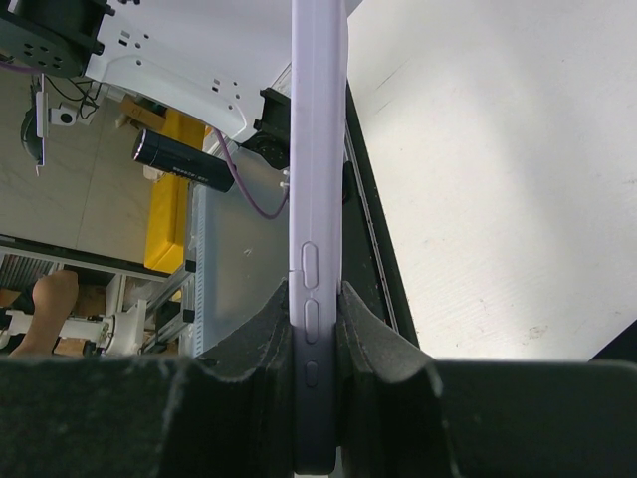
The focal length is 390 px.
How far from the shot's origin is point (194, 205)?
3.306 ft

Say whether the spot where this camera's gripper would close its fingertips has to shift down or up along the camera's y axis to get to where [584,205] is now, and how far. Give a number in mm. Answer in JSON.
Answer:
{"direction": "up", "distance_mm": 47}

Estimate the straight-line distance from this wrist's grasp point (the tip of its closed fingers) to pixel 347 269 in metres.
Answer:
0.36

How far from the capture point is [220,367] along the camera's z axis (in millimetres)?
67

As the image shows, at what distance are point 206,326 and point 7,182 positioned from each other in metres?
2.19

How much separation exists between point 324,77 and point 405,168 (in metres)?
0.40

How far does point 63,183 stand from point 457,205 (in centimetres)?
267.1

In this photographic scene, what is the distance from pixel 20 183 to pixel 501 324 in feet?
8.99

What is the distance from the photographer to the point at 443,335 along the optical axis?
1.257 feet

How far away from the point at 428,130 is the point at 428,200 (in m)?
0.09

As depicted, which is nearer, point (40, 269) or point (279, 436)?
point (279, 436)

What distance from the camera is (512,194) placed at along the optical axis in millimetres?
364

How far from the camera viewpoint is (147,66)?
426mm

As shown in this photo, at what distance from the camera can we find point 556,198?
332mm

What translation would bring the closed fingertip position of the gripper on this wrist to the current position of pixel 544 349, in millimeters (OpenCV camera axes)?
(184, 69, 162)

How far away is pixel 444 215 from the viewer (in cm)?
41.7

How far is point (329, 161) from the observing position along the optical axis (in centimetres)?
9.6

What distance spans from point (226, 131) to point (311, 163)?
0.45m

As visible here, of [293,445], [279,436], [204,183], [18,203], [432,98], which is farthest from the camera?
[18,203]

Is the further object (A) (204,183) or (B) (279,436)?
(A) (204,183)

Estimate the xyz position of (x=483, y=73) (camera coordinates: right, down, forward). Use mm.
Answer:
(180, -186, 425)

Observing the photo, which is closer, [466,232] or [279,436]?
[279,436]

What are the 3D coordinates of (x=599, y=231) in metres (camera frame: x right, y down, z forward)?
(0.220, -0.008, 0.302)

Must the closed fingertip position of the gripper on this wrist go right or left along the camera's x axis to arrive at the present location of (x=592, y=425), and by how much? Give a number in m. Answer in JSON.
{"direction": "right", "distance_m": 0.023}

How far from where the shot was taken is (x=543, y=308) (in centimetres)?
31.9

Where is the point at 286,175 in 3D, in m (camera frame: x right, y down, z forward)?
(-0.060, -0.117, 0.687)

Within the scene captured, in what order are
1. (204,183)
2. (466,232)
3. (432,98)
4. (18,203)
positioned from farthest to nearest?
(18,203)
(204,183)
(432,98)
(466,232)
